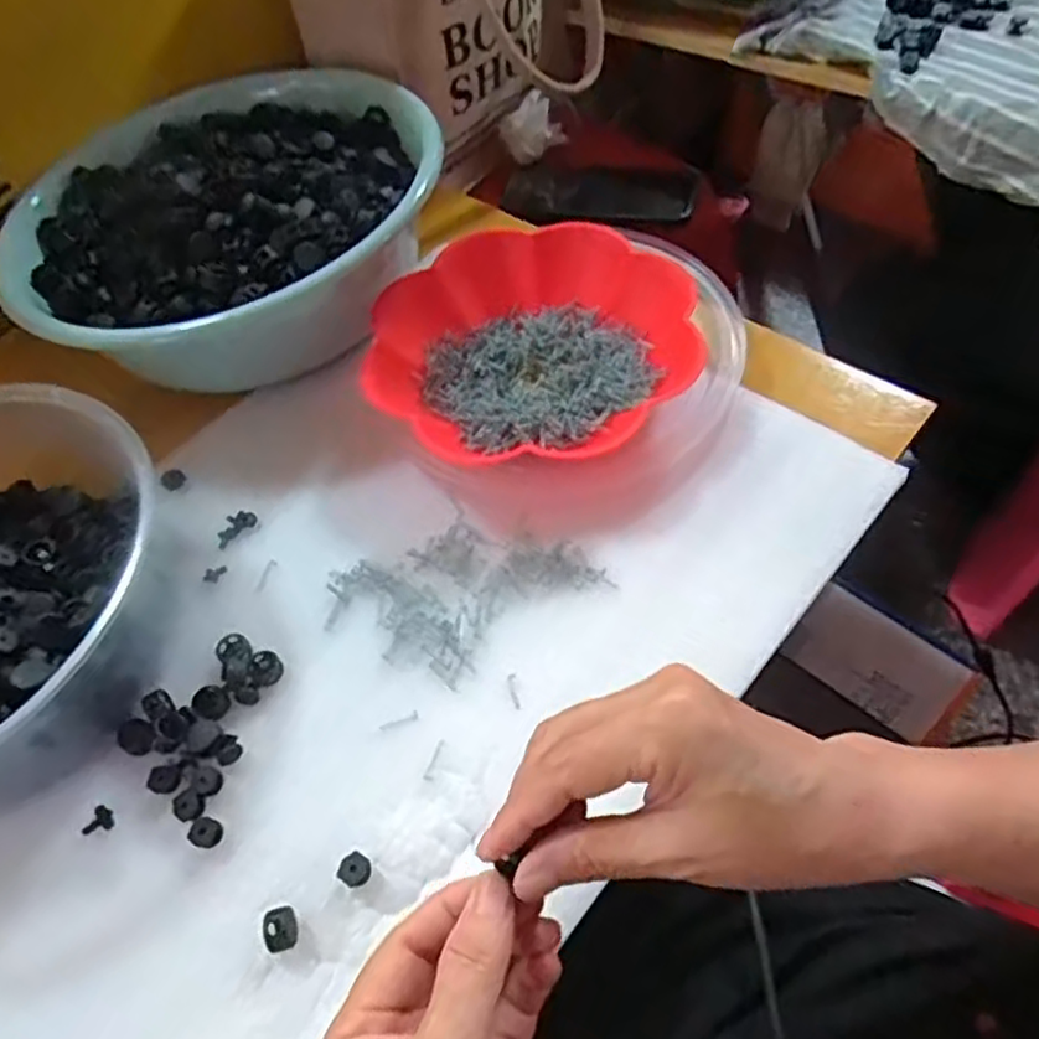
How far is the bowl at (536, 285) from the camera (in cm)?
51.1
